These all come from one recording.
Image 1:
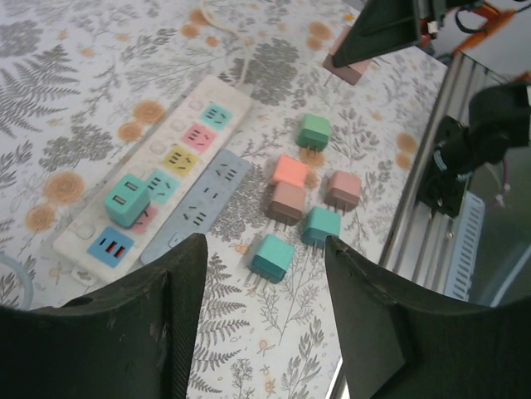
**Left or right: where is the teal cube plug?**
Left

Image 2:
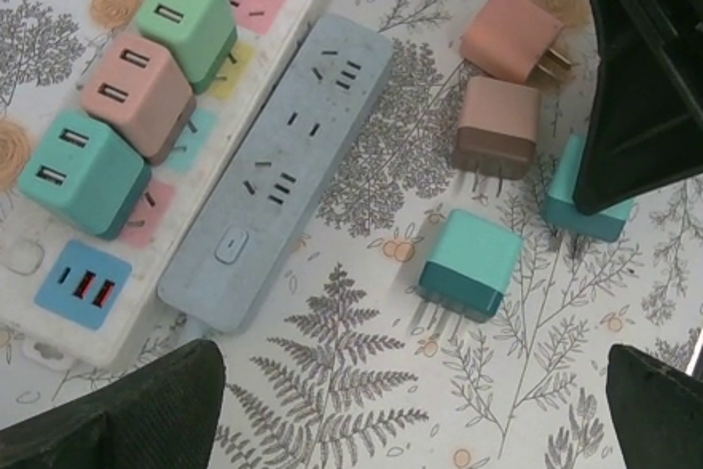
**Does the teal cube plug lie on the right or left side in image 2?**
Left

